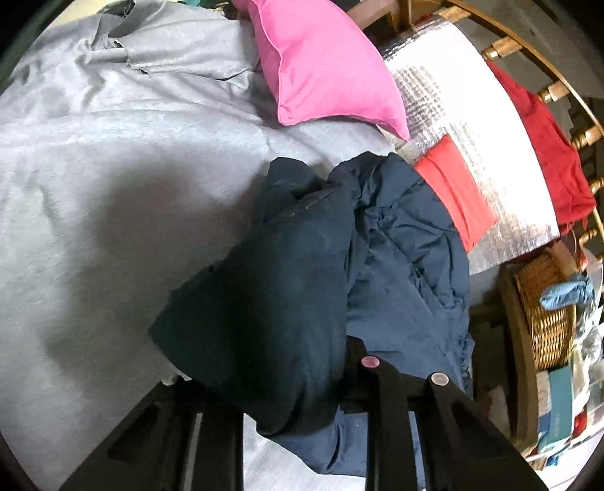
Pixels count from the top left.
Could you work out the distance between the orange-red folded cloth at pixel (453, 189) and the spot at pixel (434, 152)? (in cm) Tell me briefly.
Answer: roughly 14.2 cm
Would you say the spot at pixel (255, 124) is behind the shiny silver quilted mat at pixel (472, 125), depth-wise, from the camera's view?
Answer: no
